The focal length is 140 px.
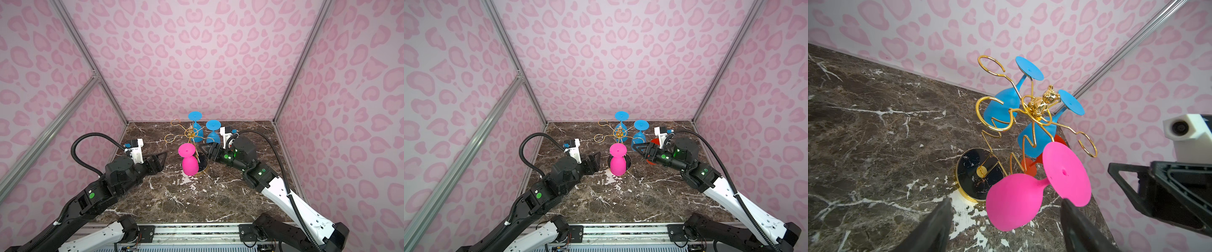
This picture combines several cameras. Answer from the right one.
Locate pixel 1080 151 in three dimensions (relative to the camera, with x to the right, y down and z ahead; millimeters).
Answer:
(447, 142, 835)

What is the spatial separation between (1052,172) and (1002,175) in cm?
32.0

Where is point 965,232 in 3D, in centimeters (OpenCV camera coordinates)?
(-9.6, 24.5, 34.9)

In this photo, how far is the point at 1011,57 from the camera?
616mm

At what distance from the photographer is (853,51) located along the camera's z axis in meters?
0.473

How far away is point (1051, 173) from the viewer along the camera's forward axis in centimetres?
16.3

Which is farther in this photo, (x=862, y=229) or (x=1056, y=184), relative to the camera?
(x=862, y=229)

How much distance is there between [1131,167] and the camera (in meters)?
0.209

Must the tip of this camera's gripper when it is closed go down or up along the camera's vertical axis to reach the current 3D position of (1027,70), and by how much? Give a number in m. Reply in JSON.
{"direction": "up", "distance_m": 0.159}

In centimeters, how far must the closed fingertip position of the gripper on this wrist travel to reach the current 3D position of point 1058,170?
10.5

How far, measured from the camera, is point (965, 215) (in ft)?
1.209

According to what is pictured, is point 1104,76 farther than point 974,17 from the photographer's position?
Yes

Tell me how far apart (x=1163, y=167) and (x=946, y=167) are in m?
0.433

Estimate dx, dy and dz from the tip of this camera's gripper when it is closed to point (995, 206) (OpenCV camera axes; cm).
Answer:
(-1.6, 8.0, 15.3)

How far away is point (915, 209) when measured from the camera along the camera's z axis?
1.066ft

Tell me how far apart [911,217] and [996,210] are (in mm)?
212

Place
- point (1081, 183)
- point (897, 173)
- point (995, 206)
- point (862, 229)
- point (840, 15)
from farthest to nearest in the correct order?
point (840, 15) > point (897, 173) > point (862, 229) > point (995, 206) > point (1081, 183)

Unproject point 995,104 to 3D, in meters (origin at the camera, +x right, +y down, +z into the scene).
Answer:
(-0.023, -0.049, 0.356)

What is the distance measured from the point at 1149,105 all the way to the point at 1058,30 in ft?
1.625

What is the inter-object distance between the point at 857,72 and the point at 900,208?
1.347 feet

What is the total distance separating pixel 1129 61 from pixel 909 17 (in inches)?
36.78

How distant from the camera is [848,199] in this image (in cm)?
28.3

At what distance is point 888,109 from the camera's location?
1.381 ft

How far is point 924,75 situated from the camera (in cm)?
56.4

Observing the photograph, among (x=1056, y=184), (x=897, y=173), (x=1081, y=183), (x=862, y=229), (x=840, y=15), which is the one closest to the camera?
(x=1056, y=184)

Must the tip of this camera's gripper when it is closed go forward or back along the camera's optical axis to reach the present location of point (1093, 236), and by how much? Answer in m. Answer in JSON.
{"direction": "back", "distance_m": 0.032}

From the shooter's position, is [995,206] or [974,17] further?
[974,17]
